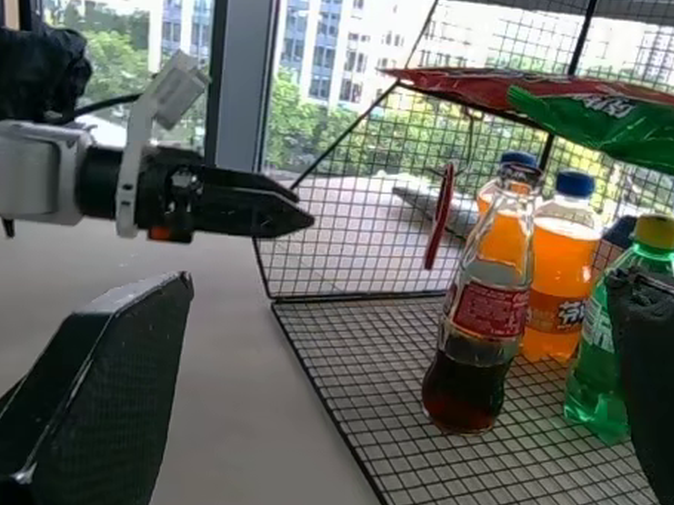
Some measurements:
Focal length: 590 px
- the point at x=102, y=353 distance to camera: 0.070m
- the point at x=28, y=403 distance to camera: 0.063m
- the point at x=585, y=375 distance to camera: 0.389m
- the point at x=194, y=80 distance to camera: 0.367m
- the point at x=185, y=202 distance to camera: 0.366m
